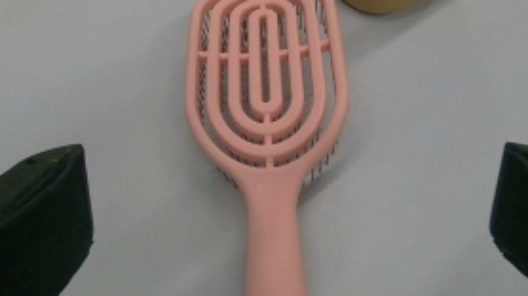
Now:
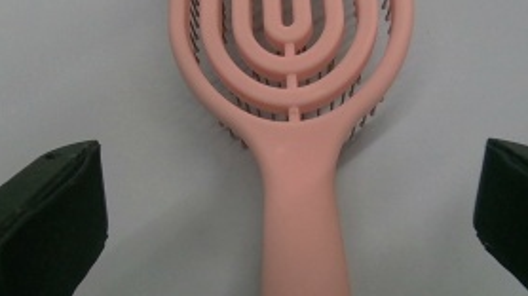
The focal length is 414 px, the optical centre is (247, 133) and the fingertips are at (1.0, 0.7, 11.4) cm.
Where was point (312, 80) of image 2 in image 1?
[283, 139]
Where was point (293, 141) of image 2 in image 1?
[268, 181]
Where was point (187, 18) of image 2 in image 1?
[196, 95]
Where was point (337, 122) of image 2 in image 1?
[300, 168]
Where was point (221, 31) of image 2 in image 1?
[219, 104]
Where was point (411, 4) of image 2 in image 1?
[347, 87]
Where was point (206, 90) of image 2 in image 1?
[208, 145]
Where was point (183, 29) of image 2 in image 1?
[193, 102]
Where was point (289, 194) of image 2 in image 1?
[265, 220]
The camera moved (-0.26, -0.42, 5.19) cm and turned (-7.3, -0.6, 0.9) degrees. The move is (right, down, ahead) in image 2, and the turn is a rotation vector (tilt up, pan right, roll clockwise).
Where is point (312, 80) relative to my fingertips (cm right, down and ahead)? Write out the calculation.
Match in image 1: (283, 139)
Lens distortion: small
With the camera's turn undone = (283, 139) rotated by (7.3, 0.6, -0.9) degrees = (287, 85)
Parallax in x = 287 − 312 = -25 px
Pixels from centre = 287 − 247 = 40 px
Depth = (focal length × move right − pixels from centre × move ahead) / parallax = (414 × (-0.26) − 40 × 5.19) / (-25) = (-107.64 − 207.6) / (-25) = -315.24 / (-25) = 12.6 cm
Right of the camera = (x − centre x) × depth / focal length = (312 − 247) × 12.6 / 414 = 2.0 cm
Down from the camera = (y − centre y) × depth / focal length = (80 − 133) × 12.6 / 414 = -1.6 cm
From the fingertips = (right, down, depth) − fingertips = (2.0, -1.6, 12.6) − (1.0, 0.7, 11.4) = (1.0, -2.3, 1.2) cm
Between the fingers? no
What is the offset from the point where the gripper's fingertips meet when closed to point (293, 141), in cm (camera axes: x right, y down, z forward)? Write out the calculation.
Match in image 1: (268, 181)
Lens distortion: small, but there's too little parallax to triangulate reliably
Estimated depth ≈ 11.9 cm
Right of the camera = (x − centre x) × depth / focal length = (293 − 247) × 11.9 / 414 = 1.3 cm
Down from the camera = (y − centre y) × depth / focal length = (141 − 133) × 11.9 / 414 = 0.2 cm
From the fingertips = (right, down, depth) − fingertips = (1.3, 0.2, 11.9) − (1.0, 0.7, 11.4) = (0.3, -0.5, 0.5) cm
Between the fingers? maybe
